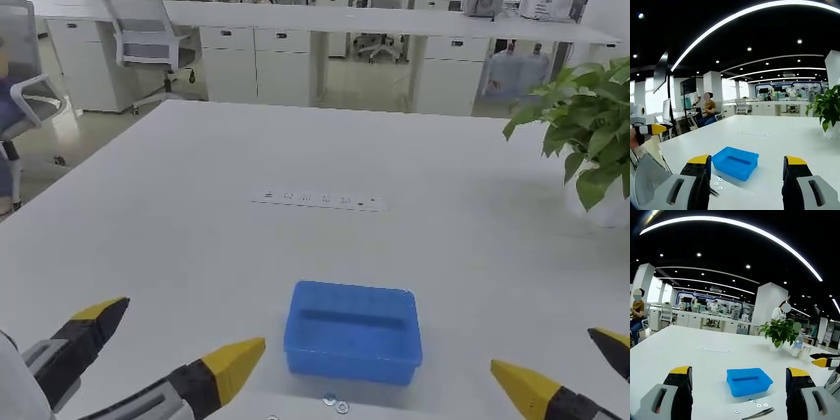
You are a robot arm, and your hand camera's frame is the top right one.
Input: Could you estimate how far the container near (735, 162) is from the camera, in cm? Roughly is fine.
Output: 35
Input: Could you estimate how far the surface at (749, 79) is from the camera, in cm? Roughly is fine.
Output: 563
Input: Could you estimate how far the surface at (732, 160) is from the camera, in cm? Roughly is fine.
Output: 36
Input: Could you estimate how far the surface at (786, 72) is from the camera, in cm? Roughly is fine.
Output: 489
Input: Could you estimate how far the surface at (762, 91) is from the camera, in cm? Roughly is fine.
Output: 535
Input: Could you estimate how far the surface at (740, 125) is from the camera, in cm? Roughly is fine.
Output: 90
